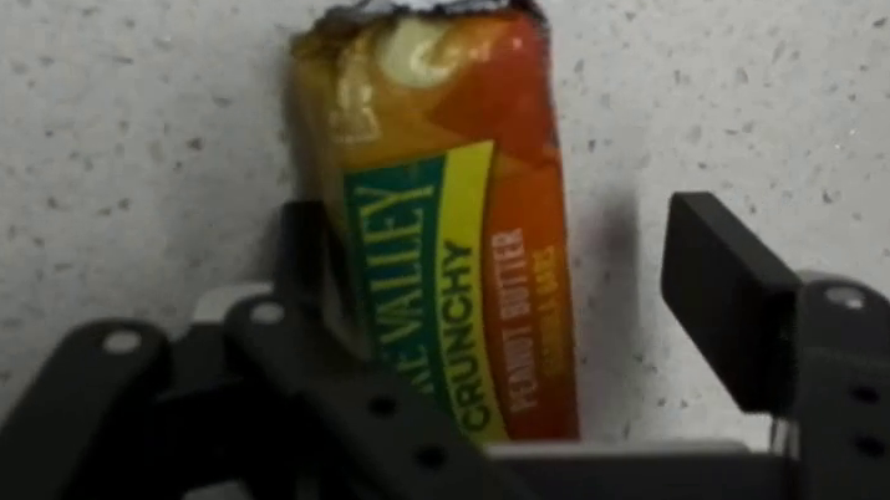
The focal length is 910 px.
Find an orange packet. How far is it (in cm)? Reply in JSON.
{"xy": [420, 81], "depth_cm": 13.6}
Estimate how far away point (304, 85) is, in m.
0.146
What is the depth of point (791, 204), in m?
0.187
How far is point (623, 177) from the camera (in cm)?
17.9
